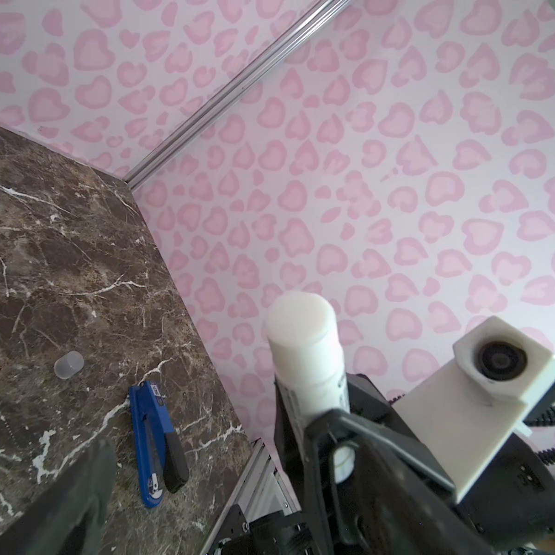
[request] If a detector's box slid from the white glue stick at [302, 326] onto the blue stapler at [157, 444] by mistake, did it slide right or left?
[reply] Left.
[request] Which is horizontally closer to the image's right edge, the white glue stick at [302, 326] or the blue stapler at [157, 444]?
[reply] The white glue stick.
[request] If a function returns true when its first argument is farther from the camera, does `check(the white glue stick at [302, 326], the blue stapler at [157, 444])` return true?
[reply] No.
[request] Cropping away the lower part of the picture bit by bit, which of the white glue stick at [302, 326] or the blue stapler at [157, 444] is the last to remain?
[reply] The white glue stick.
